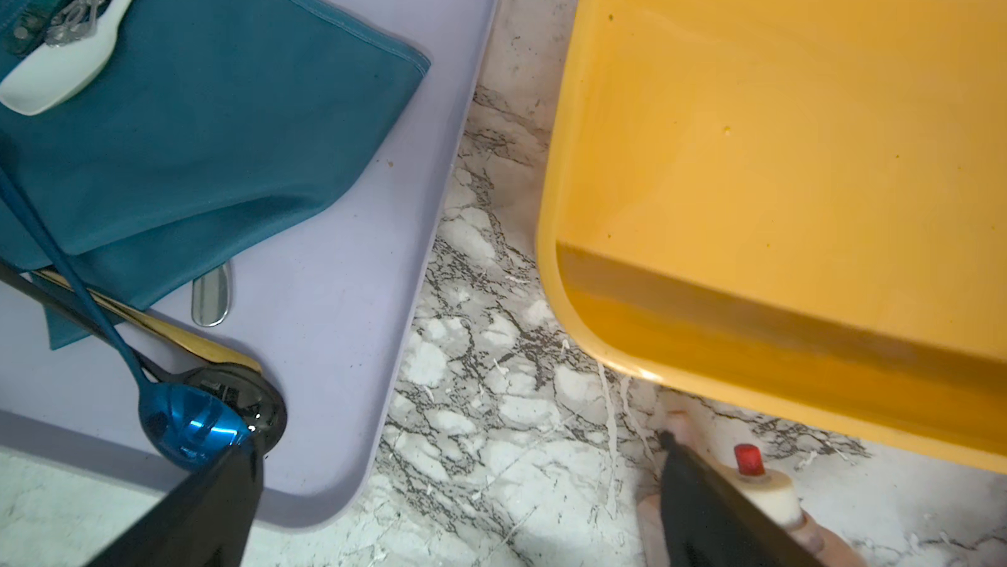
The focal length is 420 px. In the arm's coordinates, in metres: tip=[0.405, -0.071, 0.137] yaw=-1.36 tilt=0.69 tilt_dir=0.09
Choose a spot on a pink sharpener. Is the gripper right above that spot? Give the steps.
Pink sharpener: pixel (778, 499)
Spot straight below the gripper: (423, 383)
Offset right in the image ~ 0.130 m
Offset up in the image ~ -0.032 m
Image right, in the arm's axes = (cos(yaw), sin(yaw)) = (cos(-1.36), sin(-1.36)) = (0.209, -0.978)
Image up, in the arm's axes = (-sin(yaw), cos(yaw)) = (0.978, 0.209)
Move = offset right * image right + offset up * image up = 0.130 * (0.209, -0.978) + (-0.032) * (0.978, 0.209) = (-0.004, -0.134) m
New position = tip + move = (0.405, -0.071) + (-0.004, -0.134) = (0.401, -0.205) m
Distance to move = sqrt((-0.004)**2 + (-0.134)**2) = 0.134 m
Lined up (within 0.02 m)? 0.134 >= 0.02, so no
